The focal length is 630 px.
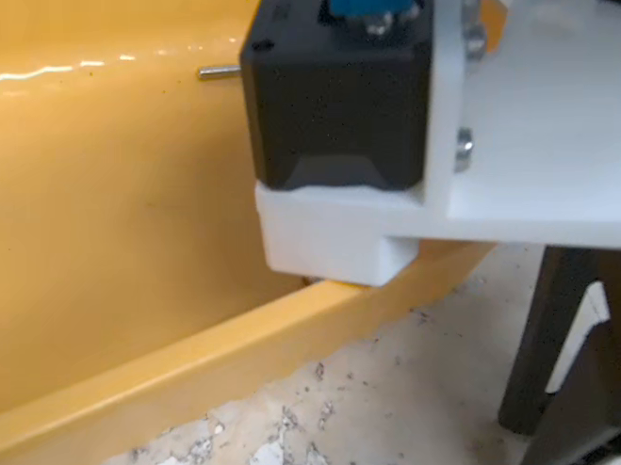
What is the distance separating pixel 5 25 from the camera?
0.713 feet

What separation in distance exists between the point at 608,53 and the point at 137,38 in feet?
0.602

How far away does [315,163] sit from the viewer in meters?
0.118

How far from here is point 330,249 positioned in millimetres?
126

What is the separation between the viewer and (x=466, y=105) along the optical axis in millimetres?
122

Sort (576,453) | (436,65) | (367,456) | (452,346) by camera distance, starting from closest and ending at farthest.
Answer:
(436,65), (576,453), (367,456), (452,346)

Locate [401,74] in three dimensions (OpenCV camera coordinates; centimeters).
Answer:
(1.4, -2.3, 10.6)

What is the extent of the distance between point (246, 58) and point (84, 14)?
0.487ft

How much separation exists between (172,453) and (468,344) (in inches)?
4.29

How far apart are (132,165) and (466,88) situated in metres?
0.139

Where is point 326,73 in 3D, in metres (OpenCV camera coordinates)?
(0.002, -0.024, 0.108)

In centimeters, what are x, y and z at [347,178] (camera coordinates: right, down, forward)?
(0.6, -0.9, 11.8)

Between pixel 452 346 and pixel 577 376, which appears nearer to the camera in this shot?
pixel 577 376

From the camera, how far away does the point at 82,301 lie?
185 mm

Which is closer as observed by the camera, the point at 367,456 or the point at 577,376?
the point at 577,376

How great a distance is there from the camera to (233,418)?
0.579ft

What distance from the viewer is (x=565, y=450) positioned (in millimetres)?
145

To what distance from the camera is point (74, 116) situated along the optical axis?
0.768ft

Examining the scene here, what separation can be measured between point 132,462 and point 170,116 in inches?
5.29

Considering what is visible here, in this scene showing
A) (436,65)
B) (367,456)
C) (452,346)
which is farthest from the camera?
(452,346)

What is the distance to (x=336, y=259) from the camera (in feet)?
0.415

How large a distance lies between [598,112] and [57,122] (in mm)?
182
